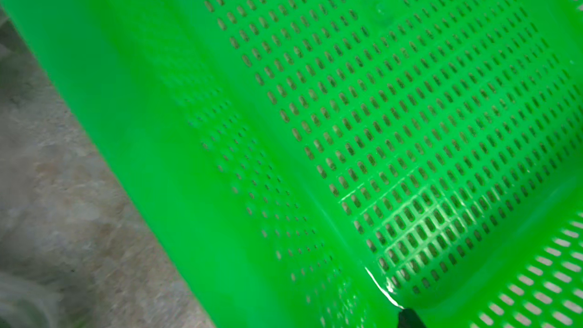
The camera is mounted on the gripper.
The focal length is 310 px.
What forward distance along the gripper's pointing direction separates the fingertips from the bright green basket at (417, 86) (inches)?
Approx. 4.5 inches

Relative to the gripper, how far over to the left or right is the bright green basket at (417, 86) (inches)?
Right 2.0 inches

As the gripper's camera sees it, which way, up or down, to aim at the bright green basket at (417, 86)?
Up

